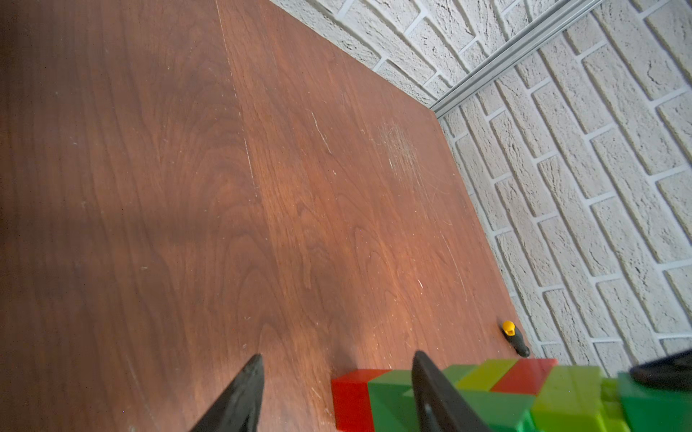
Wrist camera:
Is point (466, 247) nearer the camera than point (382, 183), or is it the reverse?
point (382, 183)
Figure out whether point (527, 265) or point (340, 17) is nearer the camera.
point (340, 17)
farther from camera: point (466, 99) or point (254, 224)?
point (466, 99)
